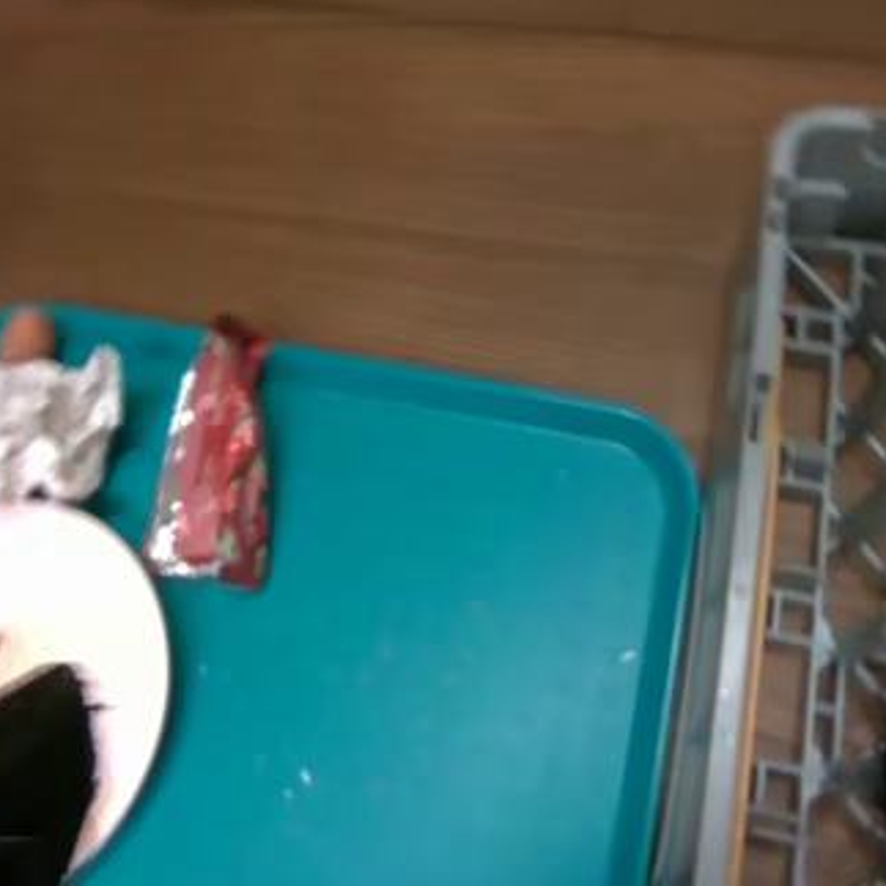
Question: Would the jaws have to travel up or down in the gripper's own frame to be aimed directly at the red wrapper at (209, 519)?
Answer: Down.

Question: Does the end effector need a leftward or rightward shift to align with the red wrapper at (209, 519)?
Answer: Left.

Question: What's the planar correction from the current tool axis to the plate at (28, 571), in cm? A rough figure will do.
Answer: Left: 22 cm / down: 19 cm.

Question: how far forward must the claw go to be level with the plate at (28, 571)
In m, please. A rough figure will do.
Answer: 0.28 m.

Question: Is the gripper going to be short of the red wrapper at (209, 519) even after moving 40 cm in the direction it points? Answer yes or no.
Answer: No.

